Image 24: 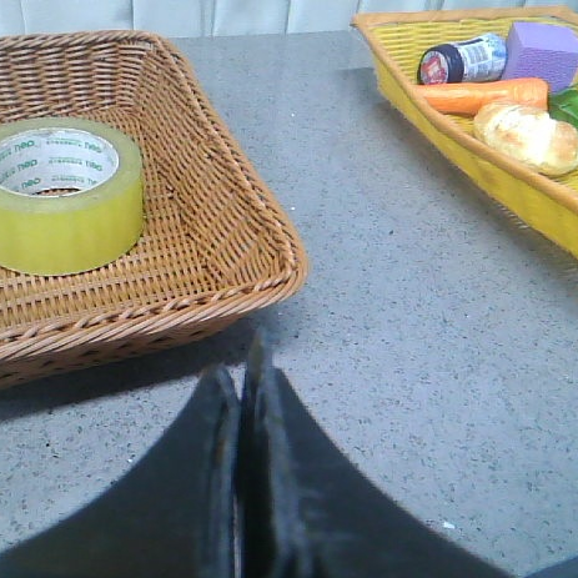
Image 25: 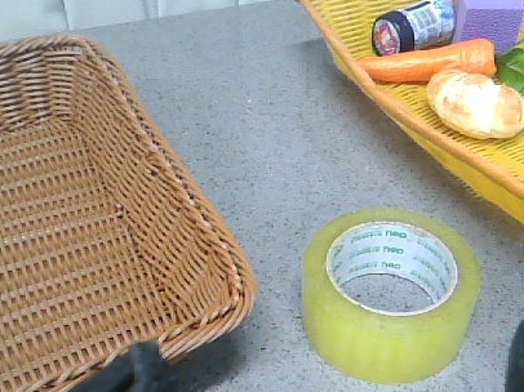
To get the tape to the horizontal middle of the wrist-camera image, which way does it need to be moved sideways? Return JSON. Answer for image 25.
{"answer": "left"}
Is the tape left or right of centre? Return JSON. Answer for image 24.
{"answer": "left"}
